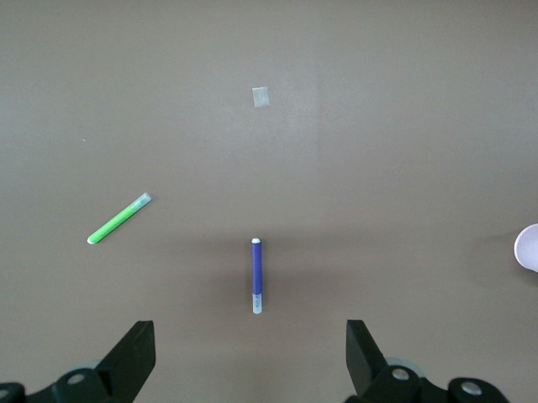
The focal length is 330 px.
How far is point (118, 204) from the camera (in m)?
0.550
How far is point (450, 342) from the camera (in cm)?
57.7
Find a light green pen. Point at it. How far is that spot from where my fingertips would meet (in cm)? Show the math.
Where the fingertips would meet: pixel (251, 328), depth ≈ 16.4 cm
Light green pen: pixel (118, 219), depth ≈ 54.7 cm
Forward = object depth - fingertip depth = 54.7 - 16.4 = 38.3 cm
Right of the fingertips ≈ -24.7 cm
Down from the fingertips ≈ -3.8 cm
Distance = sqrt(forward^2 + right^2 + down^2) = sqrt(38.3^2 + (-24.7)^2 + (-3.8)^2) = 45.7 cm
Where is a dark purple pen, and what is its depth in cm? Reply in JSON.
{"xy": [256, 274], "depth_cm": 55.4}
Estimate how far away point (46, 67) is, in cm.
51.9
